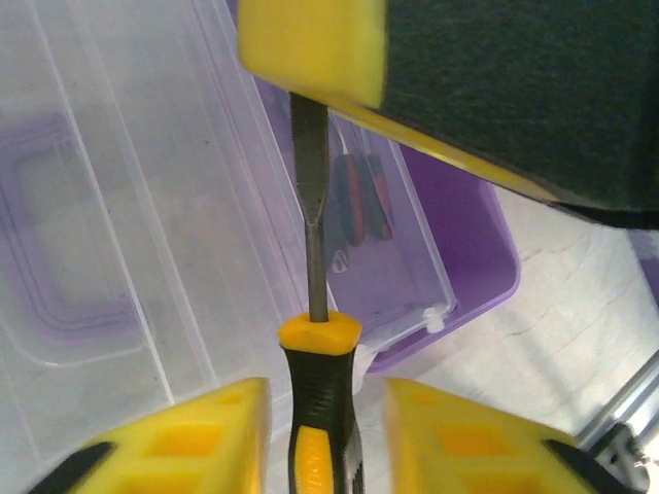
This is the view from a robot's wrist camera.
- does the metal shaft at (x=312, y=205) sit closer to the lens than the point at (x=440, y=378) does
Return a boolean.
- True
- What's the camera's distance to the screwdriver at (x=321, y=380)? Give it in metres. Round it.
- 0.08 metres
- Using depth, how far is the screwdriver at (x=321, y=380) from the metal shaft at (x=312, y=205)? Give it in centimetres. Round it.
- 3 centimetres
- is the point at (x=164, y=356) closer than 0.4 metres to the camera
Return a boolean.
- True
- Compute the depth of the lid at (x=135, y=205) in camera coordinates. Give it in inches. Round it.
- 10 inches
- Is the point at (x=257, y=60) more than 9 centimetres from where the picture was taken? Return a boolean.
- False
